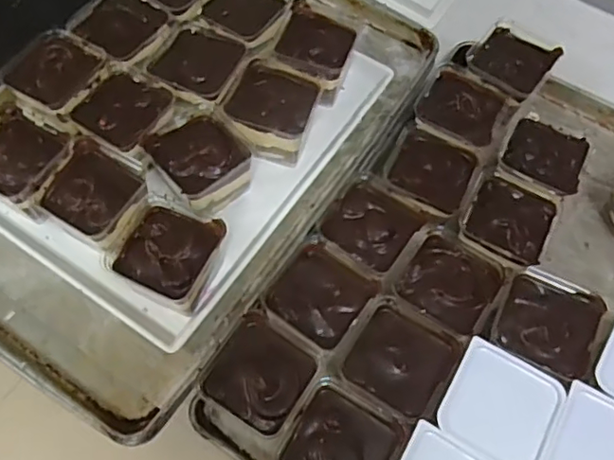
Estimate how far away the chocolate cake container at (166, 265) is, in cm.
57.4
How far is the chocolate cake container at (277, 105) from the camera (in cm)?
64.9
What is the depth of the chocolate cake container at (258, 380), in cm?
54.2
